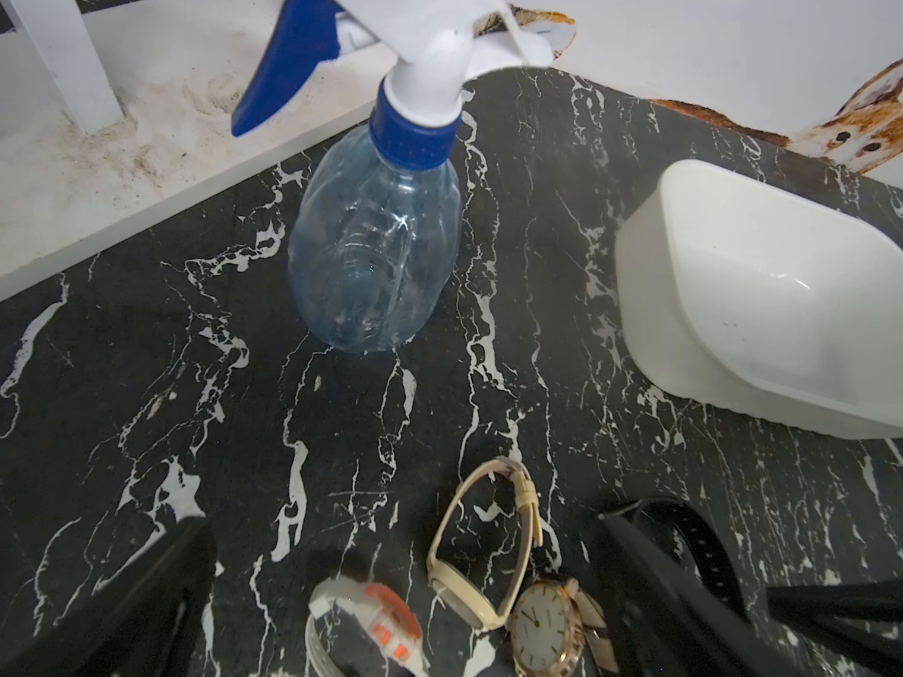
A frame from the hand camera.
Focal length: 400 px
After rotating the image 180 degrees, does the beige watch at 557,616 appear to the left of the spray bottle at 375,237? yes
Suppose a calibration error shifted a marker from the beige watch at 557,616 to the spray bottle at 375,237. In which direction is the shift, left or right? left
